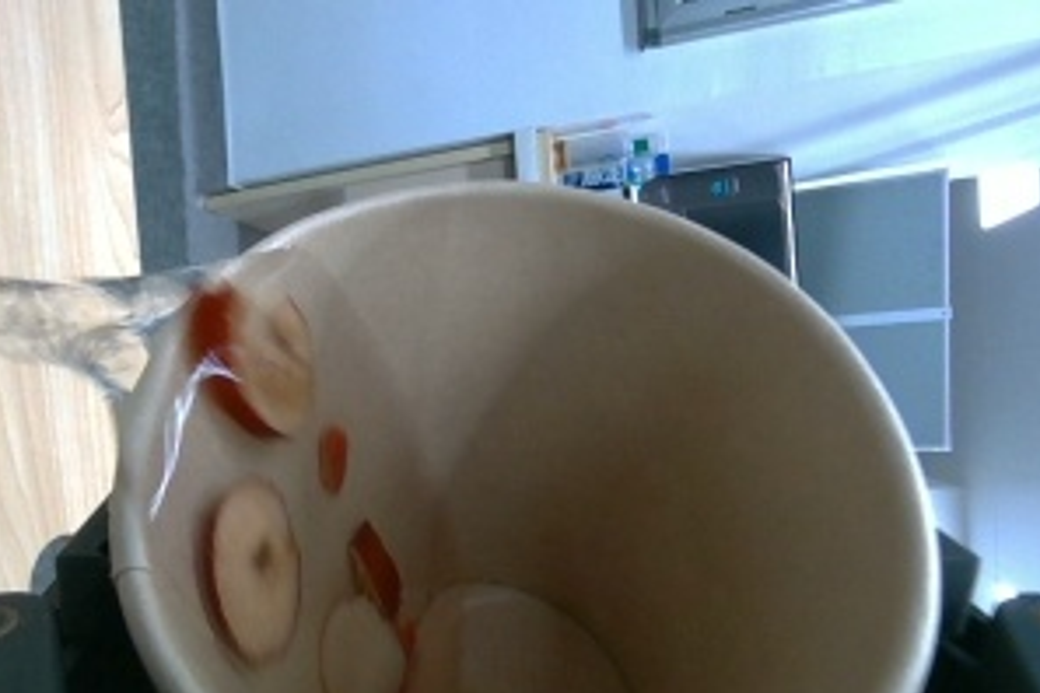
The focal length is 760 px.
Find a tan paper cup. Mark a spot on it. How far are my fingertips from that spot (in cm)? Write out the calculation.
Where the fingertips would meet: pixel (471, 464), depth ≈ 11.2 cm
Tan paper cup: pixel (632, 477), depth ≈ 11.7 cm
Forward = object depth − fingertip depth = 11.7 − 11.2 = 0.5 cm
Right of the fingertips ≈ 2.5 cm
Down from the fingertips ≈ 0.2 cm
Straight-line distance = √(forward² + right² + down²) = √(0.5² + 2.5² + 0.2²) = 2.6 cm
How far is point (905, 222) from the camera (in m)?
2.116
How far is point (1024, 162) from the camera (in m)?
2.010
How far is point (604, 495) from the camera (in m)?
0.125
